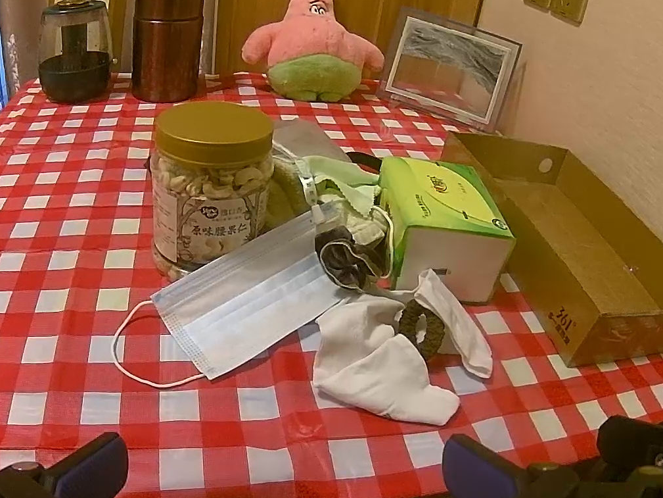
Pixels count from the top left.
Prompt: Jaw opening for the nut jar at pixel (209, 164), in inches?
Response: 3.6 inches

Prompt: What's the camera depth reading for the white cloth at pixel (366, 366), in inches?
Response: 13.5 inches

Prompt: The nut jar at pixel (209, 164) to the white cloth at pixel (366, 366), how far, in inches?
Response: 7.2 inches

